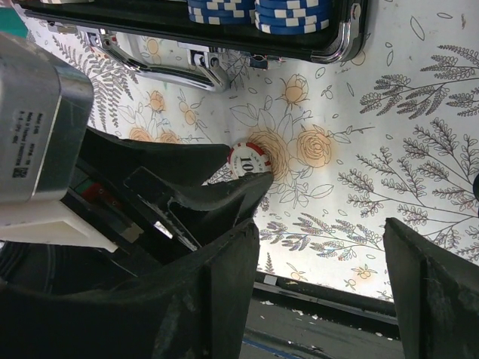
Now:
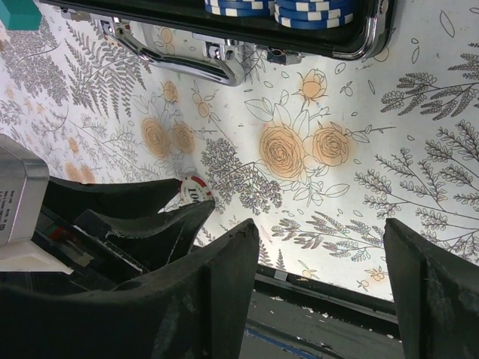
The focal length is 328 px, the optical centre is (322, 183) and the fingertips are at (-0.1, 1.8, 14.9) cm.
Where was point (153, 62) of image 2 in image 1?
[140, 73]
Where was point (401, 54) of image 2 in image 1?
[377, 58]
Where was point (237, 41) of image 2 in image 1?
[221, 49]
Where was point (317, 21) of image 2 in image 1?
[295, 27]
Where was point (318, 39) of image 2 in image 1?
[297, 44]
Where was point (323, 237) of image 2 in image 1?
[310, 238]
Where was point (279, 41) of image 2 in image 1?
[260, 47]
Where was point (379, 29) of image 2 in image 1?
[354, 33]
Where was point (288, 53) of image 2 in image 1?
[269, 59]
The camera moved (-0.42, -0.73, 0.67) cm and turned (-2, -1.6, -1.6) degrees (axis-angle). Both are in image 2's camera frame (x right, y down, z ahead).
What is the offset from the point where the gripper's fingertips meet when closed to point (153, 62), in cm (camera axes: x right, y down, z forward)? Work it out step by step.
In image 1: (140, 73)
Lens distortion: small
Without the rotation = (140, 73) rotated by (2, 1.6, 1.6) degrees = (153, 57)
Shift in y = 57 - 62 = -5 px, too small to triangulate
Depth: about 25.2 cm
Right of the camera: about -13.2 cm
Down from the camera: about -9.4 cm
From the fingertips = (right, down, depth) - fingertips = (-13.2, -9.4, 25.2) - (-0.1, 1.8, 14.9) = (-13.1, -11.2, 10.3) cm
Is that point where the fingertips would close? no
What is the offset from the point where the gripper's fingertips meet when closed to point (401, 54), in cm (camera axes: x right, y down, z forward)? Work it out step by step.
In image 1: (377, 58)
Lens distortion: small, but the point shifts too little to triangulate reliably
Depth: about 16.9 cm
Right of the camera = (x - centre x) * depth / focal length = (401 - 322) * 16.9 / 328 = 4.1 cm
Down from the camera = (y - centre y) * depth / focal length = (54 - 183) * 16.9 / 328 = -6.6 cm
From the fingertips = (right, down, depth) - fingertips = (4.1, -6.6, 16.9) - (-0.1, 1.8, 14.9) = (4.2, -8.4, 2.0) cm
Is that point where the fingertips would close? no
